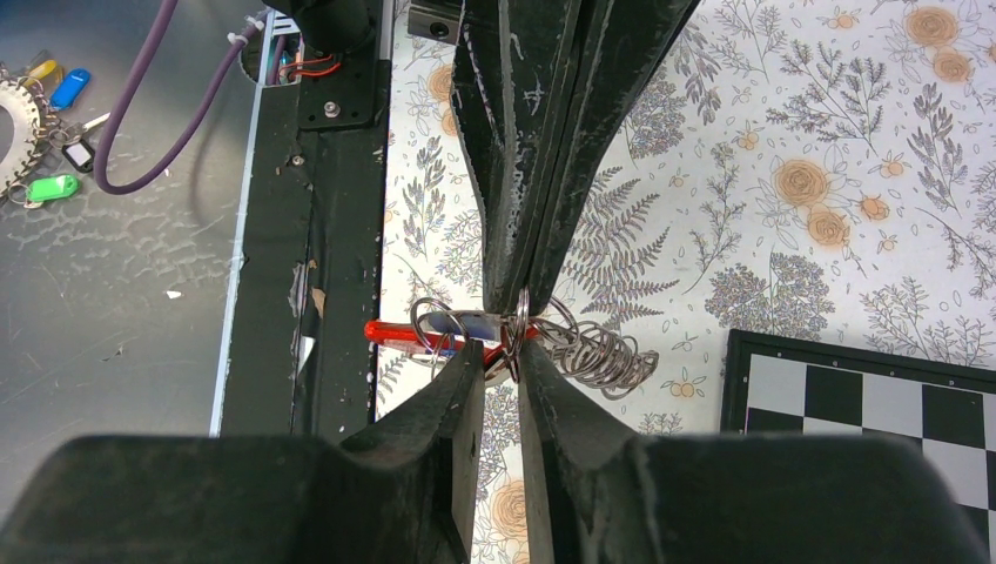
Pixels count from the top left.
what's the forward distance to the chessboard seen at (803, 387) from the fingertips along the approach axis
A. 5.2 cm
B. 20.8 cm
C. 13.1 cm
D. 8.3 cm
D
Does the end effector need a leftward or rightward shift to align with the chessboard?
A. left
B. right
B
